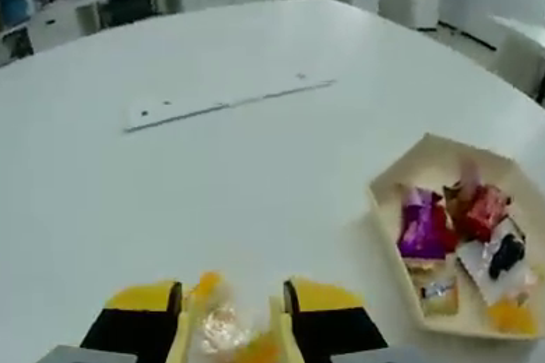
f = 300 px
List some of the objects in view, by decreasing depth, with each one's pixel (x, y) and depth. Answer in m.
1. purple wrapped candy: [418, 238]; 0.175 m
2. red wrapped candy: [446, 235]; 0.171 m

